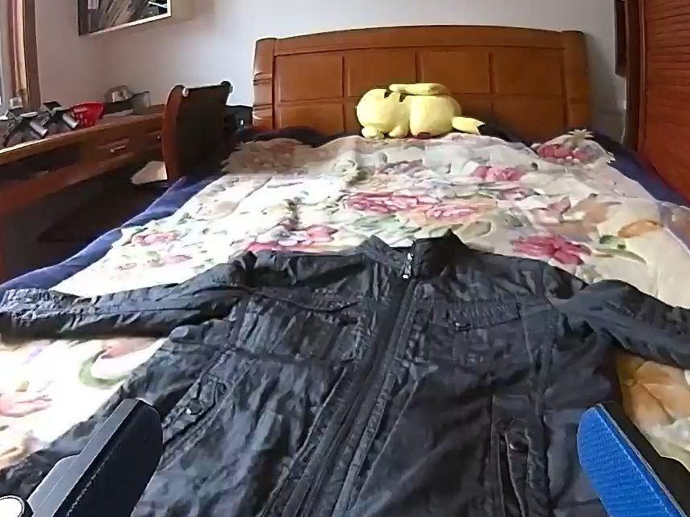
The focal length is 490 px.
Quick question, how long is the yellow plush toy? [metres] A rough figure will do. Number only.
0.4
What is the direct line distance between the yellow plush toy at pixel (397, 110) and the wooden headboard at pixel (522, 81)? [metres] A rough figure will do. Number only.
0.6
